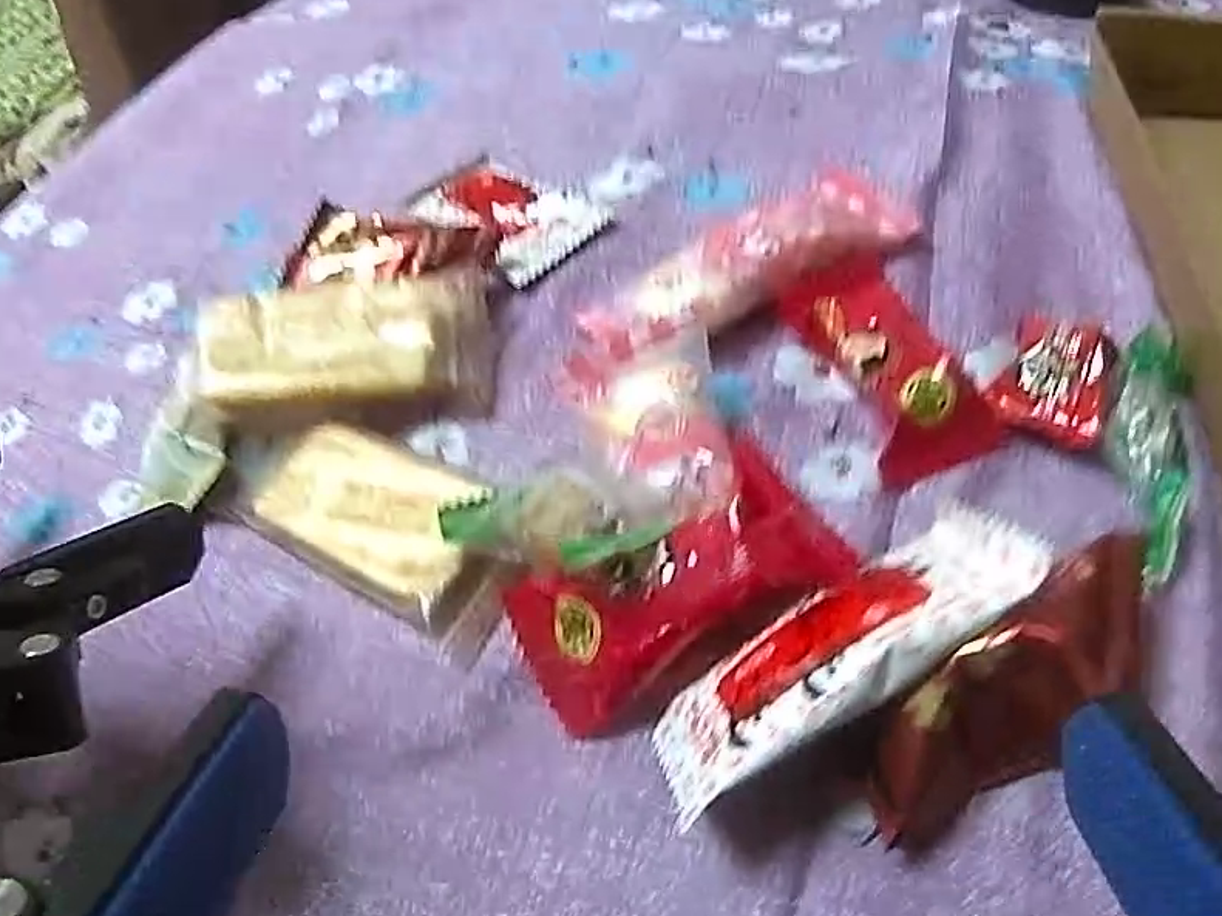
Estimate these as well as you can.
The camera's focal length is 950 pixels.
Need the red-and-white packet at <852, 647>'s length.

0.079 metres

Which of the red-and-white packet at <852, 647> and the dark red foil packet at <842, 312> is at the greater distance from the camera?

the dark red foil packet

